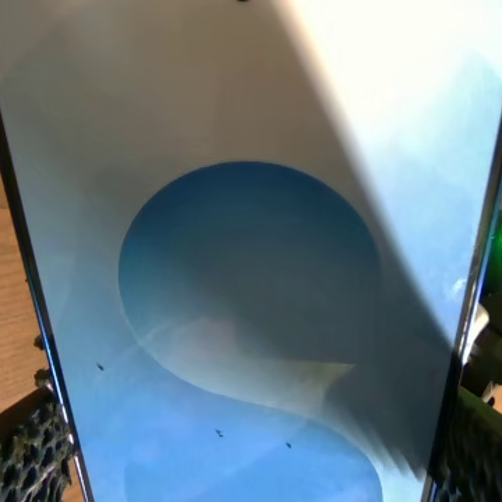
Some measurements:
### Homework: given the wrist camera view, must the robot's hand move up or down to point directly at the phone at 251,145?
Up.

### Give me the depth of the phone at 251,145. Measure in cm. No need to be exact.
6 cm.

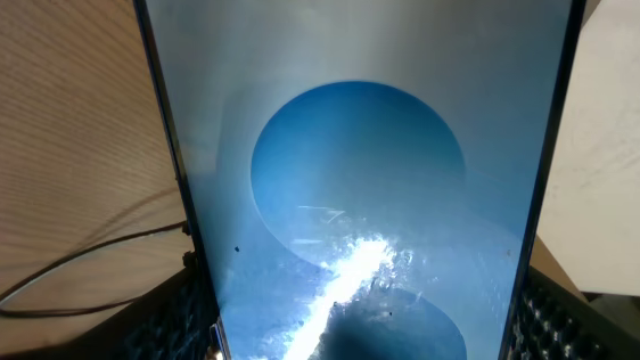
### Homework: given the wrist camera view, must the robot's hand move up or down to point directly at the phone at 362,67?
Up.

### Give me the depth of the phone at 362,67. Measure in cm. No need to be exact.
7 cm.

